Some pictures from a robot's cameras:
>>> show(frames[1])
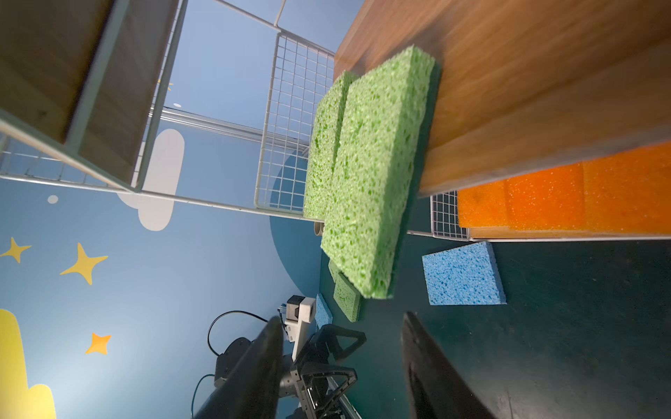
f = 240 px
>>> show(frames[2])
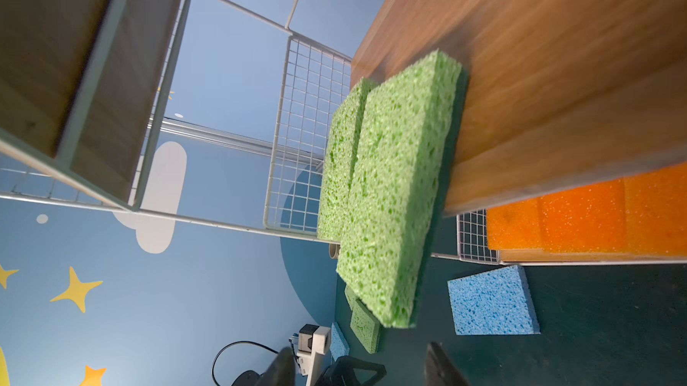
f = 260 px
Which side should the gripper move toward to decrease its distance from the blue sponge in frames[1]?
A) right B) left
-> A
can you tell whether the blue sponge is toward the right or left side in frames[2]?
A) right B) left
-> A
